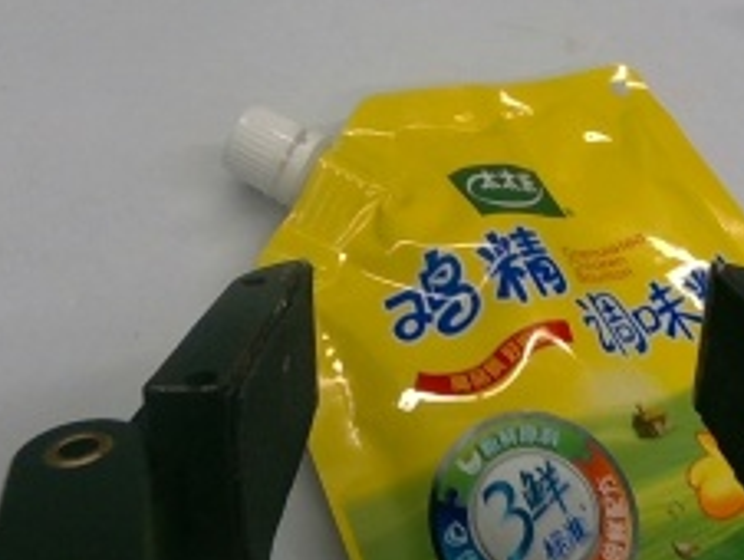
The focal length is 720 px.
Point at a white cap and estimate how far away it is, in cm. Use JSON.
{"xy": [274, 149], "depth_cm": 17.9}
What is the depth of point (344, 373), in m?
0.157
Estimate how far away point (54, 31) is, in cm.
21.3
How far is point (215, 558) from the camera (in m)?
0.072
